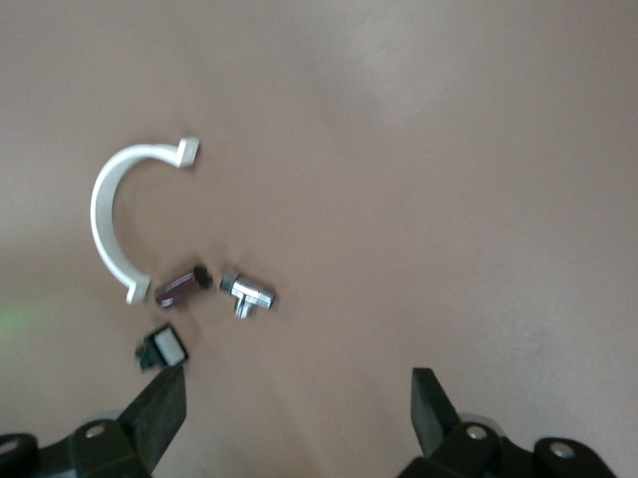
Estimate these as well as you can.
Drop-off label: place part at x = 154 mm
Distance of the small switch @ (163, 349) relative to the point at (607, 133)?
about 47.8cm
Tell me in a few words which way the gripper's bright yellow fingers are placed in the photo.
They're black, at the bottom corners
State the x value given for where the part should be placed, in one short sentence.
The part should be placed at x = 154 mm.
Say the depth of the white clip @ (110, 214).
about 44.8cm
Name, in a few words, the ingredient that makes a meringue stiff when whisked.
Egg whites
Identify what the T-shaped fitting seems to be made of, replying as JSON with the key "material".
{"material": "metal"}
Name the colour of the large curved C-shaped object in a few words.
White
